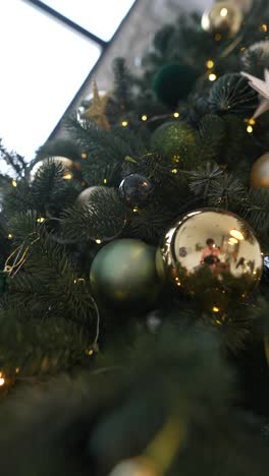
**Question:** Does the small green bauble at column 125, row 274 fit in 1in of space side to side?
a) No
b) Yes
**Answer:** a)

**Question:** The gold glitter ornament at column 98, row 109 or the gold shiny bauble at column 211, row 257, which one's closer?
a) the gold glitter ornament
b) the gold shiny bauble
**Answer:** b)

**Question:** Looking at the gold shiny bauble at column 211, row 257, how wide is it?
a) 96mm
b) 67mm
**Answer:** a)

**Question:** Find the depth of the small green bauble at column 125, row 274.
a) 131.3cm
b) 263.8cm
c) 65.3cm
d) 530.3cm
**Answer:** c)

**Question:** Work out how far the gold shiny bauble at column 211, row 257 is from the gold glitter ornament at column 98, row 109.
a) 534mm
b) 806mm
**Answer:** a)

